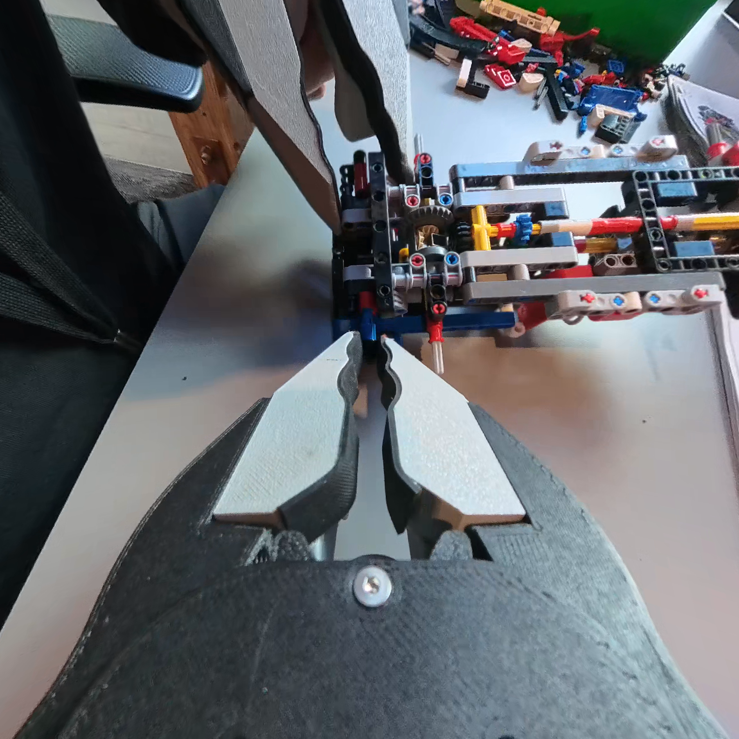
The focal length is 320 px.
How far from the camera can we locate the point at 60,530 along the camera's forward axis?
5.29 inches

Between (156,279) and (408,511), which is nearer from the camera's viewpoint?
(408,511)

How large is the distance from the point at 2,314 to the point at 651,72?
0.606 m

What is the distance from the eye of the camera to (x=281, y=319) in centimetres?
18.7

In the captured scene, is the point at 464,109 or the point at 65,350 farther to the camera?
the point at 464,109

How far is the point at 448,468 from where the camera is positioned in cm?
7.4

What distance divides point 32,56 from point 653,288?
0.970 ft

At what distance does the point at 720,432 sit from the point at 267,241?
1.014 feet

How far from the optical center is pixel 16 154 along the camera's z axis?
133 mm

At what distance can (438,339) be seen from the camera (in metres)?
0.147

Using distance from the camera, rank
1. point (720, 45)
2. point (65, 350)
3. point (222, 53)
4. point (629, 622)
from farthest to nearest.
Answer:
point (720, 45) > point (65, 350) > point (222, 53) > point (629, 622)

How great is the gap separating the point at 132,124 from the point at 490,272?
1.675 m

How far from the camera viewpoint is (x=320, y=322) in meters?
0.190

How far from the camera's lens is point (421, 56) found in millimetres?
321

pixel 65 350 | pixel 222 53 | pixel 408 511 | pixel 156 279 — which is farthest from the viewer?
pixel 156 279

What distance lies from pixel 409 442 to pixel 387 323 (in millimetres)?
84

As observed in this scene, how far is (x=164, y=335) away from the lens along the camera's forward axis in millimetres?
174

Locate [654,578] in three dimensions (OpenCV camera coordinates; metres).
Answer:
(0.142, 0.104, 0.155)

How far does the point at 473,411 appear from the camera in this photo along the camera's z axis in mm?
91

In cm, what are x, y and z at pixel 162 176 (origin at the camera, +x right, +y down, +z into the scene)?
(-72.9, -68.6, 112.3)

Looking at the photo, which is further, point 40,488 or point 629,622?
point 40,488

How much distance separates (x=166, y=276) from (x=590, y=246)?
0.250 meters

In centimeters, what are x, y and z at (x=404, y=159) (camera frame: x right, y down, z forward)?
(1.8, -10.3, 15.3)
